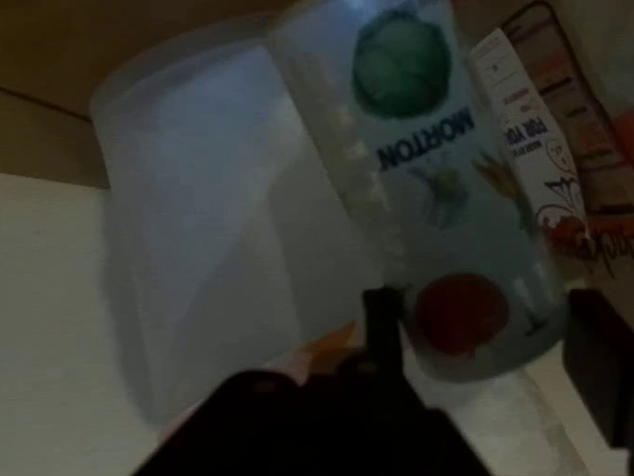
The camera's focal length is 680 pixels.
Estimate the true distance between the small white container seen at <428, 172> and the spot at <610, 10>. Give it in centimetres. 19.4 centimetres
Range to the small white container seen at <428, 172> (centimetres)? 14.6 centimetres
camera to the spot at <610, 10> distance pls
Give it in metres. 0.287 metres
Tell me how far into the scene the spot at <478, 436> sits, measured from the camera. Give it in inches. 12.8 inches
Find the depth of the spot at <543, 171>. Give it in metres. 0.363 metres
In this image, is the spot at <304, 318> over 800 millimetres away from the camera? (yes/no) no
